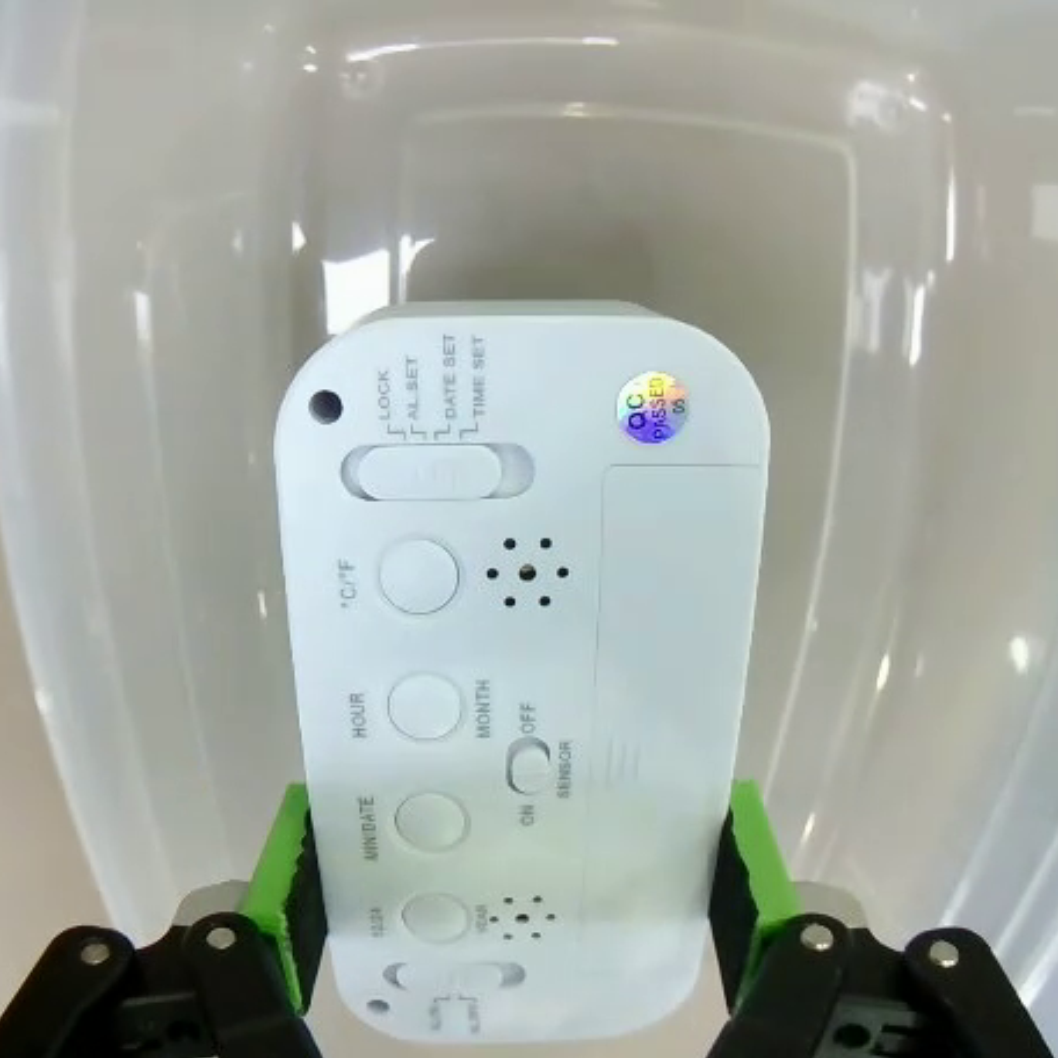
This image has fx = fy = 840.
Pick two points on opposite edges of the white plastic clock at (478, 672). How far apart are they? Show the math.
Real span: about 6.2 cm
Opposite edges: (295, 672), (743, 672)
Apparent span = 743 - 295 = 448 px
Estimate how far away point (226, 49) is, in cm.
17.1
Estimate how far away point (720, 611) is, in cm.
11.0
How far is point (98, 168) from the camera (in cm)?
18.4
